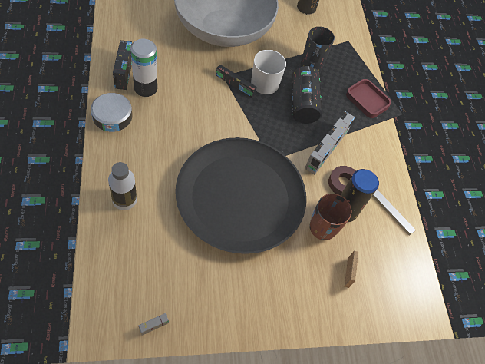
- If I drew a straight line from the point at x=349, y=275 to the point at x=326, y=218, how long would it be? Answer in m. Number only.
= 0.134
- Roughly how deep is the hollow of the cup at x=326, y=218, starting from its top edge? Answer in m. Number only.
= 0.077
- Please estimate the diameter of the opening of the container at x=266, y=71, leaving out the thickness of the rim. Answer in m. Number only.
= 0.071
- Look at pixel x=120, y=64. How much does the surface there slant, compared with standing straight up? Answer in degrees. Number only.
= 90
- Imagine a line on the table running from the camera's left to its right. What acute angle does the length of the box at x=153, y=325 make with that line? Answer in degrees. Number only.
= 27
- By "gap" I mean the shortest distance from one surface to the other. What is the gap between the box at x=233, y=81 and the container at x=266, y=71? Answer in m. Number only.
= 0.010
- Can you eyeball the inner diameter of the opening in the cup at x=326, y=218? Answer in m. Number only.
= 0.064
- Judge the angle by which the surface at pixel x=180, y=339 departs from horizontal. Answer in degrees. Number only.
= 0
